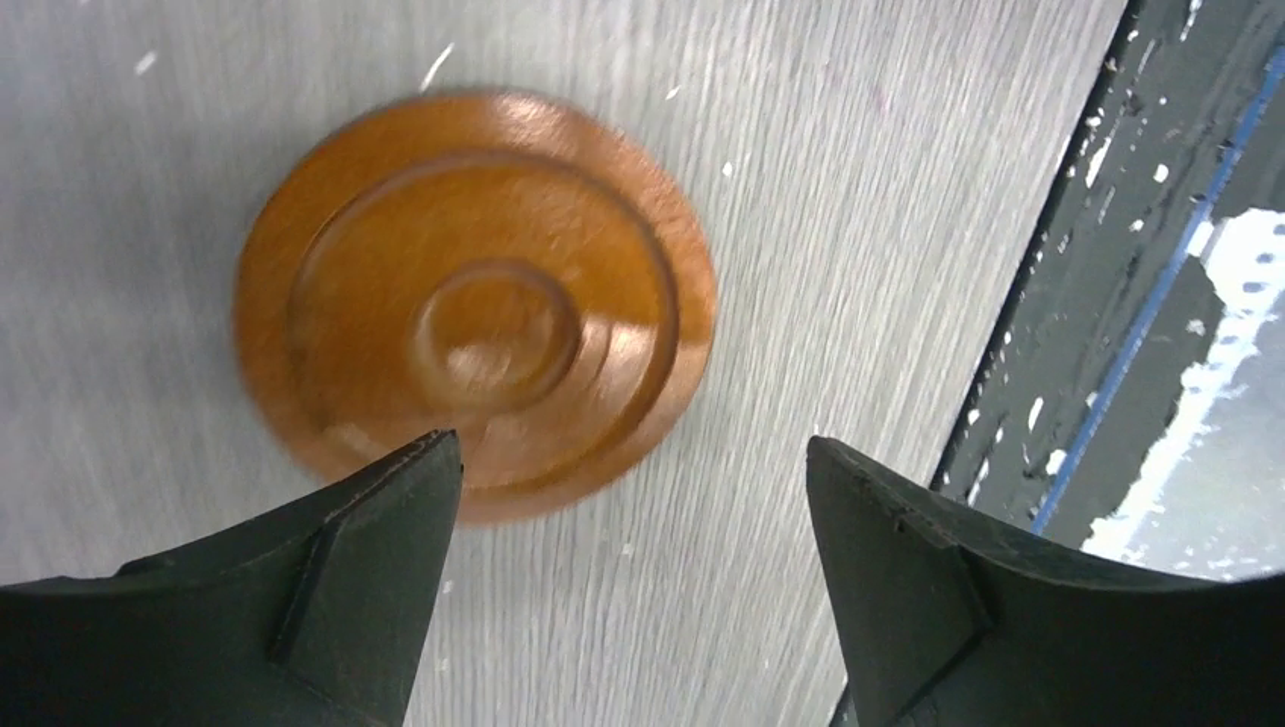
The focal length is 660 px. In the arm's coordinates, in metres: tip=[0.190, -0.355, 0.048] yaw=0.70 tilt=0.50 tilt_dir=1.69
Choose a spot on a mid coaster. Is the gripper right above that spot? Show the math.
Mid coaster: at (475, 279)
Where the gripper would land: (605, 394)
Gap right in the image: about -0.029 m
Gap up in the image: about 0.034 m
Image right, in the arm's axes = (cos(yaw), sin(yaw)) = (cos(0.70), sin(0.70)) = (0.765, 0.644)
Image up, in the arm's axes = (-sin(yaw), cos(yaw)) = (-0.644, 0.765)
Move = gap right * image right + gap up * image up = -0.029 * (0.765, 0.644) + 0.034 * (-0.644, 0.765) = (-0.044, 0.007) m
Goal = tip + move = (0.190, -0.355) + (-0.044, 0.007) = (0.146, -0.348) m
Distance to move = sqrt((-0.044)^2 + 0.007^2) = 0.045 m
Lined up (within 0.02 m)? 0.045 >= 0.02, so no
